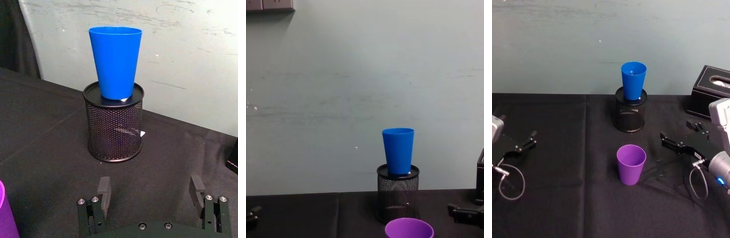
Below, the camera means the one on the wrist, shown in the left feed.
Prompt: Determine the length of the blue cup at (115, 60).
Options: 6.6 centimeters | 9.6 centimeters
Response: 9.6 centimeters

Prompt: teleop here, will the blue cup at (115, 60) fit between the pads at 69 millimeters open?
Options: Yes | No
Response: Yes

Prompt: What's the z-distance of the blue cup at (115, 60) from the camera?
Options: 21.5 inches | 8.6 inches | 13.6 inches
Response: 8.6 inches

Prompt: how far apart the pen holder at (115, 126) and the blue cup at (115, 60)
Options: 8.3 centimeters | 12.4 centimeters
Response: 8.3 centimeters

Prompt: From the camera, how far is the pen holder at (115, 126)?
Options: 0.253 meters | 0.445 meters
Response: 0.253 meters

